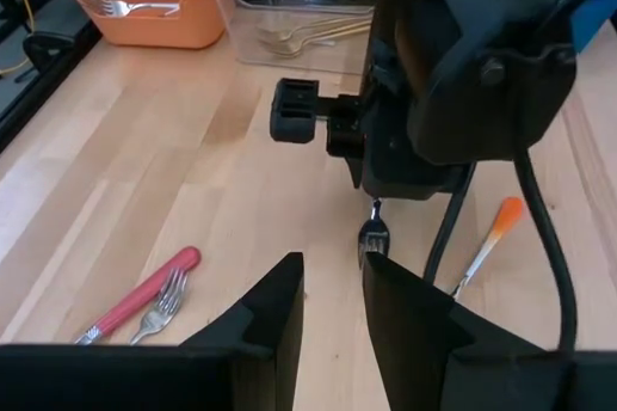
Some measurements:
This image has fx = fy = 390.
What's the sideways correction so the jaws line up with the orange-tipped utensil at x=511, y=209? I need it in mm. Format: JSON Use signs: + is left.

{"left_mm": -176}

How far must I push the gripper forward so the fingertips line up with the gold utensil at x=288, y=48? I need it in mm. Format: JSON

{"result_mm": 422}

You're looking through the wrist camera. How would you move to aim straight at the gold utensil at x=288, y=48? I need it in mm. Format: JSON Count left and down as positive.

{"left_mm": 21, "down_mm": -68}

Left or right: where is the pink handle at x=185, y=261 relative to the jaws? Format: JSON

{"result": "left"}

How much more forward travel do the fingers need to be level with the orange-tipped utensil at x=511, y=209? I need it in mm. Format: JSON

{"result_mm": 215}

